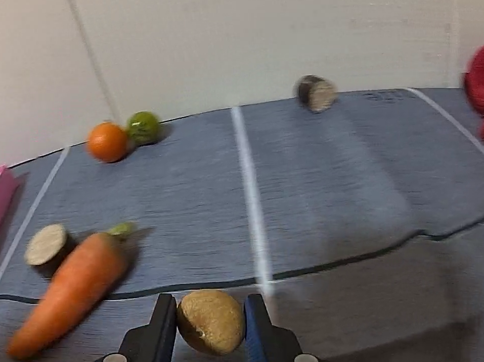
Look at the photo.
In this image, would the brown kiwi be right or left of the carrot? right
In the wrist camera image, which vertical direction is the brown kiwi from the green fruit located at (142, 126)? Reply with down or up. down
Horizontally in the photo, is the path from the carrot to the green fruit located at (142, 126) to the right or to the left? right
